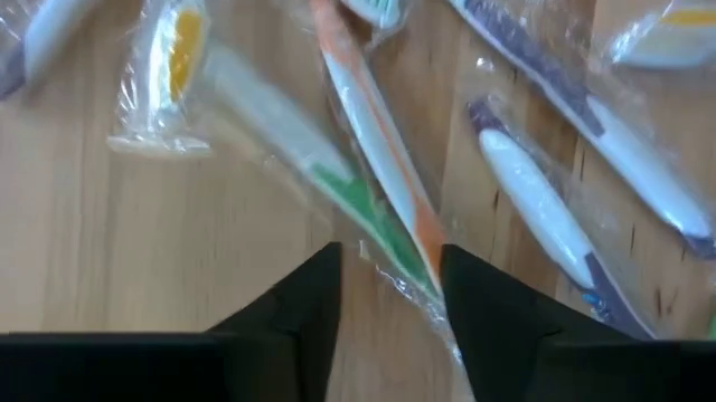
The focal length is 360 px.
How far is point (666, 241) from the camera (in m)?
0.129
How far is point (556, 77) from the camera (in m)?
0.123
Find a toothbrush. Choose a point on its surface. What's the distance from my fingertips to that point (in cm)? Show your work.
Where the fingertips would meet: pixel (393, 267), depth ≈ 11.0 cm
Toothbrush: pixel (632, 158), depth ≈ 12.0 cm
Ahead = object depth - fingertip depth = 12.0 - 11.0 = 1.0 cm
Right of the fingertips ≈ 8.1 cm
Down from the fingertips ≈ -3.4 cm
Total distance = sqrt(ahead^2 + right^2 + down^2) = sqrt(1.0^2 + 8.1^2 + (-3.4)^2) = 8.8 cm
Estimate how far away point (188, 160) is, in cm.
12.5
